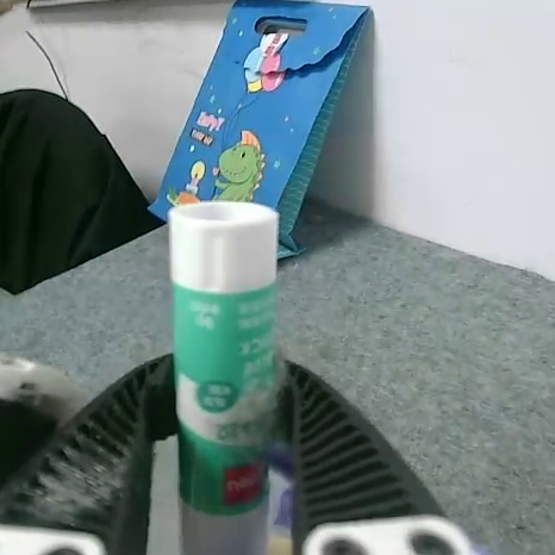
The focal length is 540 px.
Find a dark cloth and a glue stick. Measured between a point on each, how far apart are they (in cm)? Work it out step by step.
Dark cloth: at (39, 197), depth ≈ 75.7 cm
Glue stick: at (222, 239), depth ≈ 9.1 cm
Gap in the image plane ≈ 30.8 cm
Depth gap = 75.7 - 9.1 = 66.6 cm
Total distance = √(gap in the image plane² + depth gap²) = √(30.8² + 66.6²) = 73.4 cm
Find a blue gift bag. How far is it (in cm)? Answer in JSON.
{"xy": [248, 147], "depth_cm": 53.9}
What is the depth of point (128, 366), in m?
0.446
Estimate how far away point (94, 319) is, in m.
0.510
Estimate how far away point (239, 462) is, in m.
0.111
